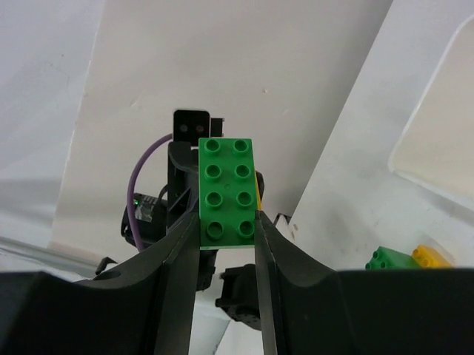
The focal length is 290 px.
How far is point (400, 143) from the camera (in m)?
0.268
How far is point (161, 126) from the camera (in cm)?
68.2
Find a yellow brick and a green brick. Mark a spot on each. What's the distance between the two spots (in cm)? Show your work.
Yellow brick: at (425, 255), depth ≈ 28.8 cm
Green brick: at (227, 190), depth ≈ 15.4 cm
Difference across the image ≈ 20.4 cm
Depth difference = 28.8 - 15.4 = 13.4 cm
Total distance = sqrt(difference across the image^2 + depth difference^2) = sqrt(20.4^2 + 13.4^2) = 24.4 cm
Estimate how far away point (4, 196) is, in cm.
75.1
